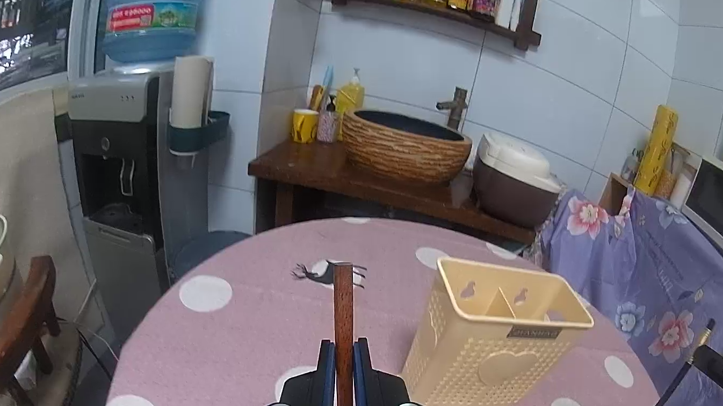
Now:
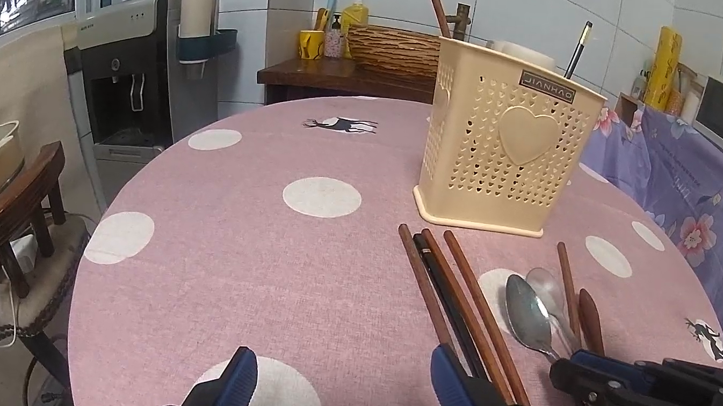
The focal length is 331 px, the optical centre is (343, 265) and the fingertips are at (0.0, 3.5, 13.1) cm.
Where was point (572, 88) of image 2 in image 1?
[558, 328]
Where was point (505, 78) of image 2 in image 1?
[493, 335]
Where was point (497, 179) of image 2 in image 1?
[471, 395]
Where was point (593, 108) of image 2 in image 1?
[575, 334]
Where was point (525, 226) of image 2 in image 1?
out of view
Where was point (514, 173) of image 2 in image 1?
[487, 389]
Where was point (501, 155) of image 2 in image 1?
[477, 383]
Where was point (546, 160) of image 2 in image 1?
[519, 377]
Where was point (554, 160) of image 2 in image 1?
[527, 376]
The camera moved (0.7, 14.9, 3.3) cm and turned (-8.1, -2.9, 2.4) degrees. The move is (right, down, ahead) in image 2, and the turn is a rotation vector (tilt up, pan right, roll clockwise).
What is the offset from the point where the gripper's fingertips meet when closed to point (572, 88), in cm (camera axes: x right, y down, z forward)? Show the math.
In image 1: (558, 328)
Lens distortion: too large to triangulate
Estimated depth ≈ 18.2 cm
Right of the camera ≈ 17.7 cm
Down from the camera ≈ -13.7 cm
Offset = (right, down, depth) - fingertips = (17.7, -13.7, 18.2) - (0.0, 3.5, 13.1) = (17.7, -17.2, 5.1) cm
Between the fingers? no
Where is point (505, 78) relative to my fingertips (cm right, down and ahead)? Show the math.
In image 1: (493, 335)
Lens distortion: too large to triangulate
Estimated depth ≈ 18.7 cm
Right of the camera ≈ 11.5 cm
Down from the camera ≈ -13.4 cm
Offset = (right, down, depth) - fingertips = (11.5, -13.4, 18.7) - (0.0, 3.5, 13.1) = (11.5, -16.9, 5.6) cm
Between the fingers? no
